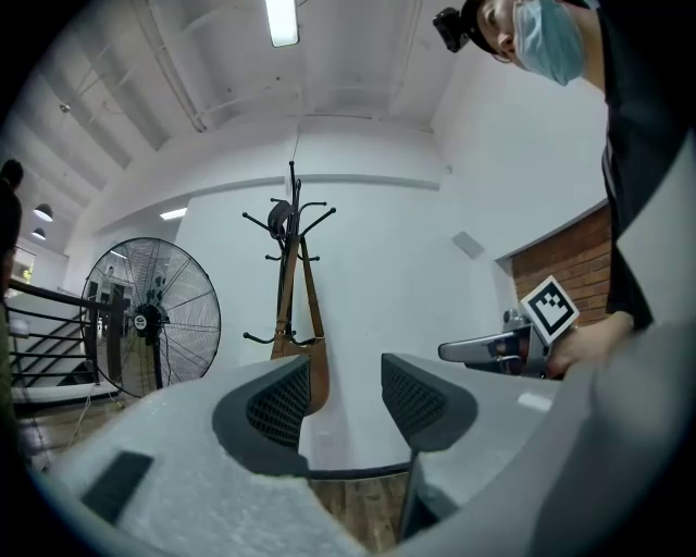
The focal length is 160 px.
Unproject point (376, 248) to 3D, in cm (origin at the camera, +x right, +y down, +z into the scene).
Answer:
(18.9, -18.5, 107.1)

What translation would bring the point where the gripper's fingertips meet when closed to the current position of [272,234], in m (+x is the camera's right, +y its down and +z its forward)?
(-0.313, -0.223, 0.506)

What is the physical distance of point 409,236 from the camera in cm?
111.3

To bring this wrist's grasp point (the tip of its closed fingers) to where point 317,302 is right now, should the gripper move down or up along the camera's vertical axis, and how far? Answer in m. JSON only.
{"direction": "down", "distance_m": 0.050}

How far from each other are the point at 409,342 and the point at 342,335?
0.41m

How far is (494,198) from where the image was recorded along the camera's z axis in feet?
2.82

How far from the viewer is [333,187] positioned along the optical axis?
120.5 cm

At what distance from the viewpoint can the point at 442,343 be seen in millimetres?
915

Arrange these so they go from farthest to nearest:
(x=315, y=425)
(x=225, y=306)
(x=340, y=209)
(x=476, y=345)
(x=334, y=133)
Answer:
(x=334, y=133)
(x=340, y=209)
(x=225, y=306)
(x=315, y=425)
(x=476, y=345)

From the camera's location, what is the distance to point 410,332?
929 mm

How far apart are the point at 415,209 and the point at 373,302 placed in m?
0.81

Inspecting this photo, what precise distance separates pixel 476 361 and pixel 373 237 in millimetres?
999

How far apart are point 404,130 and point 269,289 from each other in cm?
213.6

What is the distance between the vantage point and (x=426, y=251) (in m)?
1.08

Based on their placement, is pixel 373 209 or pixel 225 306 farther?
pixel 373 209

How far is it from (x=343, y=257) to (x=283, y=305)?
2.045 ft

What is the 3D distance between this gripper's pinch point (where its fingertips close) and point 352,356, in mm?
868

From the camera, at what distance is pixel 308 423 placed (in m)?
0.75

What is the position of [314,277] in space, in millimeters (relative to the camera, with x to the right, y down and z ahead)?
(-206, 9, 994)

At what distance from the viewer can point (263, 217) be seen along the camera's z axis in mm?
1102

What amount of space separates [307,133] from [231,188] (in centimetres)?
94.9

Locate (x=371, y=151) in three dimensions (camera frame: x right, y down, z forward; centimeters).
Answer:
(21.0, -114.4, 128.7)

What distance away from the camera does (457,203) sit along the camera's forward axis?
122.4 cm

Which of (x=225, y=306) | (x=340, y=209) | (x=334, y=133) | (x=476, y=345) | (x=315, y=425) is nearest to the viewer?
(x=476, y=345)

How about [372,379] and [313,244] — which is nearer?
[372,379]

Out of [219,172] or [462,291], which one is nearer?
[462,291]

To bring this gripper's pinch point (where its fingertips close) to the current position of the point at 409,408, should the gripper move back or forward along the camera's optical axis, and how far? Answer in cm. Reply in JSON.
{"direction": "back", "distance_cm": 4.3}
